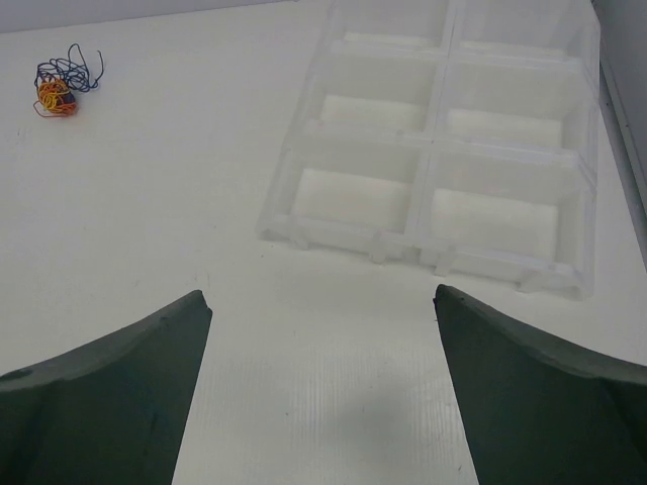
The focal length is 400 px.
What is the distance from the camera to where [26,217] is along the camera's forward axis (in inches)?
21.42

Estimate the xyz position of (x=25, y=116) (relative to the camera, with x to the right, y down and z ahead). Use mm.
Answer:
(-470, -206, 613)

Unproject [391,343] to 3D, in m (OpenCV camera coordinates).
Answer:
(0.072, 0.102, 0.421)

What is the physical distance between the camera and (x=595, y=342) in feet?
1.297

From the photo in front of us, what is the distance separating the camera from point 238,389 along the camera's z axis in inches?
16.74

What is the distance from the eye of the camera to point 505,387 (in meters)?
0.092

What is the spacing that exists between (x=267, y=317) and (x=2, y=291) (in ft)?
1.176

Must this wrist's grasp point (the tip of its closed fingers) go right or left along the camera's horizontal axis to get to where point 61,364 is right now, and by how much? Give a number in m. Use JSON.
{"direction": "left", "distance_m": 0.053}

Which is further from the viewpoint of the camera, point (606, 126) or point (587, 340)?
point (606, 126)

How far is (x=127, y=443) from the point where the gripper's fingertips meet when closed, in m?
0.079

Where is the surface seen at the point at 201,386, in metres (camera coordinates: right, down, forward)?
(-0.135, 0.152, 0.431)

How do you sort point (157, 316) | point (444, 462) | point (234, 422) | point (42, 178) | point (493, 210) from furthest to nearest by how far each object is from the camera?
point (42, 178), point (493, 210), point (234, 422), point (444, 462), point (157, 316)

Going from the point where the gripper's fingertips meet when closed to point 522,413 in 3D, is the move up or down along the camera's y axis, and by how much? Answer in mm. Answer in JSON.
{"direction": "down", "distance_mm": 19}

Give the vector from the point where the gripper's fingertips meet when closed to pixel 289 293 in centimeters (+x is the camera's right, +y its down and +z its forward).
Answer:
(-3.9, 3.5, 30.6)

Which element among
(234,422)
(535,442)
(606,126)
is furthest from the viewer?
(606,126)

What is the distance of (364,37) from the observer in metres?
0.575

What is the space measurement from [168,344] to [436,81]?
0.435 meters

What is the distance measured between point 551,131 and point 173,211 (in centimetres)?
49.0

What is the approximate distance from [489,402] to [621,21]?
65.6 centimetres

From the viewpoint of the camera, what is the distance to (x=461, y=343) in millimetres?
122

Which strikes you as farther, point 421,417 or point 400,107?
point 400,107

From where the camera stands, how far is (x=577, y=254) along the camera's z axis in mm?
387

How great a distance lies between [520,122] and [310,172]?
27.2cm

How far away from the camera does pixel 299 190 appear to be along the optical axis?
0.501 meters

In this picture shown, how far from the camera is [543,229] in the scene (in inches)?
17.40

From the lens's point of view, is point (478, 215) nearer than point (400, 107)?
Yes
